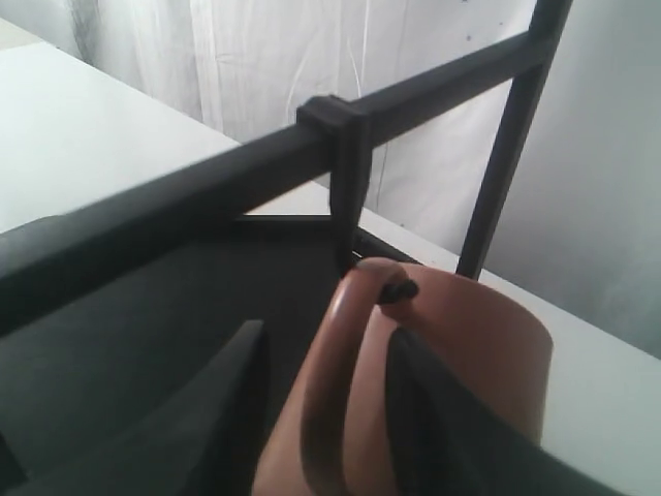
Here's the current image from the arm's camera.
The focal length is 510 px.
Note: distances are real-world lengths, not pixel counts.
how far apart the point at x=590, y=136 and the point at x=566, y=381
Reply in plain English. About 243mm, straight-line.
Say whether the point at x=620, y=346 sits closer to the lens than the point at x=606, y=323 does. Yep.
Which of the point at x=590, y=136 and the point at x=216, y=121 is the camera farther from? Reply in plain English. Probably the point at x=216, y=121.
What's the spatial distance between the point at x=216, y=121 and the point at x=620, y=346? Reply in plain English. ~719mm
Work out how far the point at x=654, y=441 is from the camera's viewpoint. Reply in plain English. The point at x=654, y=441 sits about 407mm away.
How far away from the viewer does the point at x=476, y=38 sit? Reply in plain English. I'd estimate 568mm.
Compute the depth of the point at x=566, y=381 in camera coordinates. Reply in plain English. Close to 450mm.
How far is the point at x=476, y=38 to the point at x=654, y=441? Reply in plain English. It comes to 423mm.
